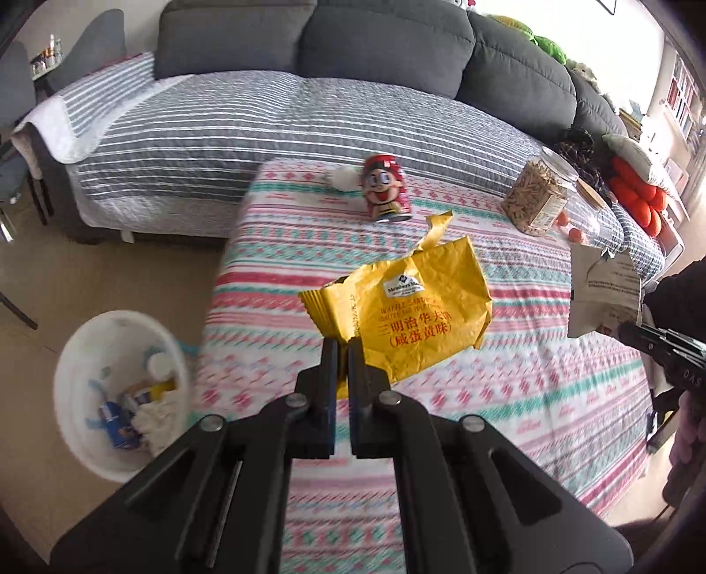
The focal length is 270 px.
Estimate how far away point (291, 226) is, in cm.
32.3
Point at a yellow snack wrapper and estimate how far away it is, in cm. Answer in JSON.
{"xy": [415, 309], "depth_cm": 13.8}
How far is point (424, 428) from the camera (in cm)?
6.5
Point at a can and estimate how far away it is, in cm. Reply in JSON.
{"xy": [383, 182], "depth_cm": 31.1}
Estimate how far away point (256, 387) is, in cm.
20.4
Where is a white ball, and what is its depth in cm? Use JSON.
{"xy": [347, 176], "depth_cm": 35.3}
